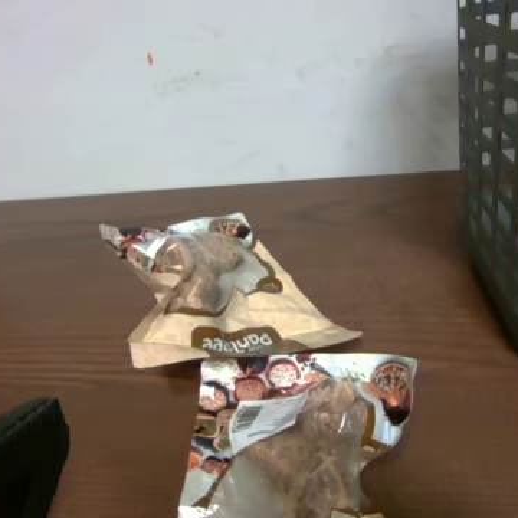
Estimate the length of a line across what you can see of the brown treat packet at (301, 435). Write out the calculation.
Physical size: about 12.1 cm
Opposite edges: (193, 435), (400, 435)
Apparent size = 400 - 193 = 207 px
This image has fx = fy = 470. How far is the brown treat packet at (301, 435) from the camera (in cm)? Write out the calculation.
Depth = focal length * physical size / apparent size = 470 * 12.1 / 207 = 27.5 cm
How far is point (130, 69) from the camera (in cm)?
56.1
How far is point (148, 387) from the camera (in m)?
0.332
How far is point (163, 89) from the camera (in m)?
0.571
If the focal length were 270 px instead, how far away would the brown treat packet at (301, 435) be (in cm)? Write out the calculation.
Depth = focal length * physical size / apparent size = 270 * 12.1 / 207 = 15.8 cm
